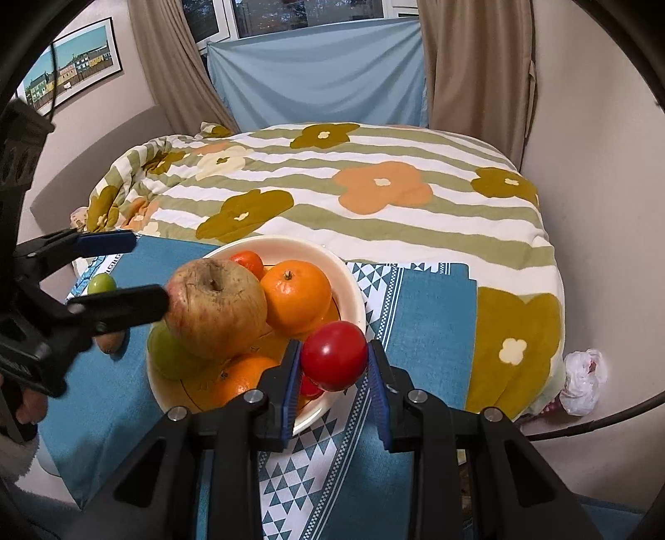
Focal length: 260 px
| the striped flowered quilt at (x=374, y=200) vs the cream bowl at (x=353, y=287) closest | The cream bowl |
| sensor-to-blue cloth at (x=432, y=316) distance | 204 millimeters |
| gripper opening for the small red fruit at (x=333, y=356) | 30 millimeters |
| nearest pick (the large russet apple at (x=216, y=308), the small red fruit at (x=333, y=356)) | The small red fruit |
